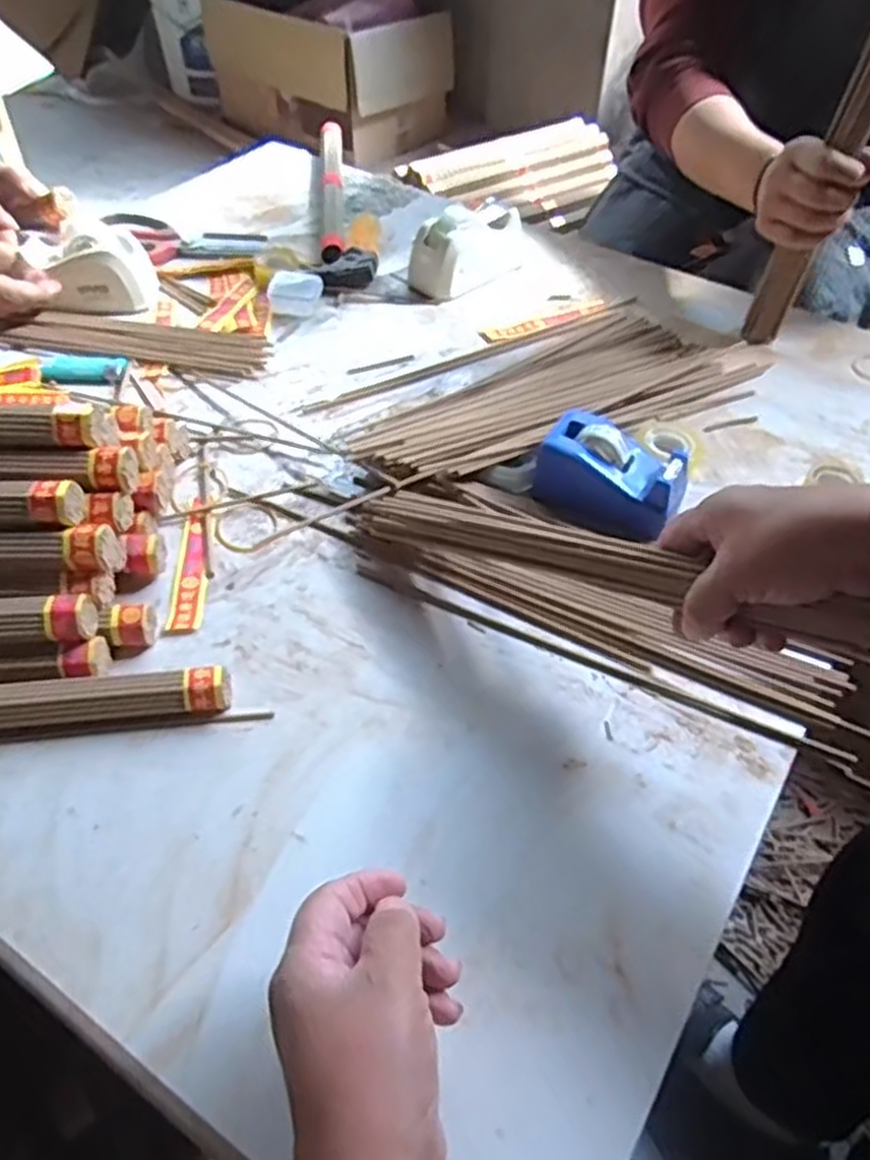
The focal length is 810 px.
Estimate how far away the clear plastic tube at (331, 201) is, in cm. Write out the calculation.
Edges: (332, 121), (331, 262)
True size ≈ 15.4 cm
Size in pixels = √((332 - 331)² + (262 - 121)²) = 141 px
Distance = focal length × true size / size in pixels = 810 × 15.4 / 141 = 88.5 cm
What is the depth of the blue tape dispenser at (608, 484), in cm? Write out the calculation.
Edges: (539, 447), (678, 510)
True size ≈ 10.6 cm
Size in pixels = √((678 - 539)² + (510 - 447)²) = 153 px
Distance = focal length × true size / size in pixels = 810 × 10.6 / 153 = 56.1 cm
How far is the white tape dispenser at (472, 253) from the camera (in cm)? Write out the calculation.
Edges: (407, 276), (520, 219)
True size ≈ 12.1 cm
Size in pixels = √((520 - 407)² + (276 - 219)²) = 127 px
Distance = focal length × true size / size in pixels = 810 × 12.1 / 127 = 77.2 cm
